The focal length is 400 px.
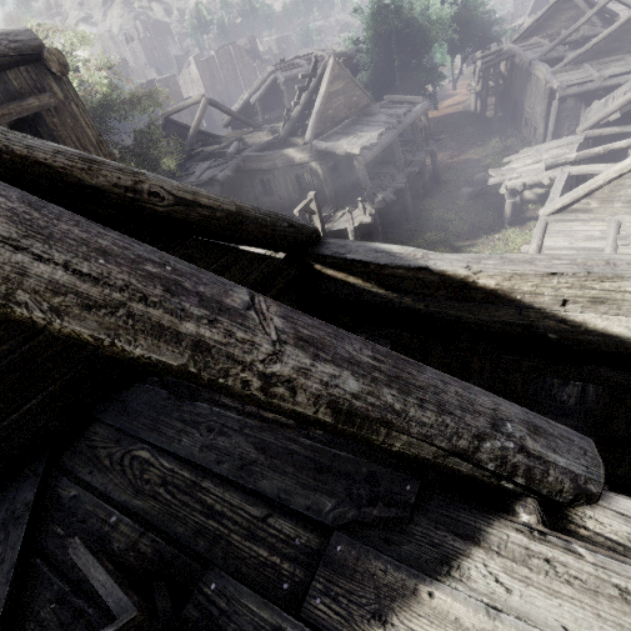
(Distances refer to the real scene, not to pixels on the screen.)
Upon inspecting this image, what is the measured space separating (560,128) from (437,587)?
35.6 metres

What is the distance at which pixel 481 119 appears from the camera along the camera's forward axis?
3821 centimetres

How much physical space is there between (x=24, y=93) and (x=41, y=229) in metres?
7.22

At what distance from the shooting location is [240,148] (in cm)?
2381

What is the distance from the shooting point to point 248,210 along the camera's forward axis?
3.99 metres

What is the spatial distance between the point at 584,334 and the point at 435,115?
4930cm

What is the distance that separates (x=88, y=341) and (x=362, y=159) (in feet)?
61.2

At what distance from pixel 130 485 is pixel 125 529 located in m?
0.27

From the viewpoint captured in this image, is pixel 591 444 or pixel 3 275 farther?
pixel 591 444

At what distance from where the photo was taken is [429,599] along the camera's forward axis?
5.48 ft

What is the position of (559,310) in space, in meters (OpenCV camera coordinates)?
(2.27, -0.05, 3.83)

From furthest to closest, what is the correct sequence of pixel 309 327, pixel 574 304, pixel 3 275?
1. pixel 574 304
2. pixel 309 327
3. pixel 3 275

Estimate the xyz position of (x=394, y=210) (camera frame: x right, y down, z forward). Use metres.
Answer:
(5.02, -6.78, 25.84)

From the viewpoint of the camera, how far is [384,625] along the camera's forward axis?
1.62 meters

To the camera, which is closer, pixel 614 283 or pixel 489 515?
pixel 489 515

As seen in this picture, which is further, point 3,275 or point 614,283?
point 614,283

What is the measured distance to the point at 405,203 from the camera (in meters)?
23.1

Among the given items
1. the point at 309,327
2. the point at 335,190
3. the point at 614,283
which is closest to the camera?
the point at 309,327

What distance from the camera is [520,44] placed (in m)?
36.9

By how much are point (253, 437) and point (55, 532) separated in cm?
124

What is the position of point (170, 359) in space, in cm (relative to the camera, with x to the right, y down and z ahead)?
(-51, 15, 137)

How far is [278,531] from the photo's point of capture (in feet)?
6.69

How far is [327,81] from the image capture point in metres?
19.7
